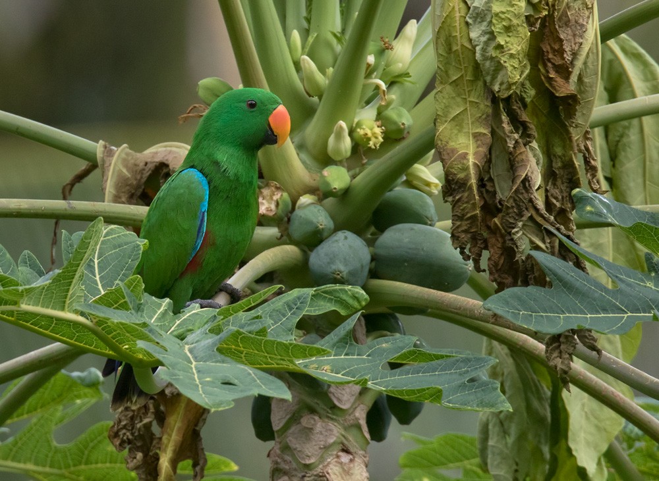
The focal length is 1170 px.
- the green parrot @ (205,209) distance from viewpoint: 1.35 meters.
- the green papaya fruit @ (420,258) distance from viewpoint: 1.19 meters.
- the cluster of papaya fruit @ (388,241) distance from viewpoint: 1.21 meters.
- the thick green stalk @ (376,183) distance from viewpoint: 1.18 meters.
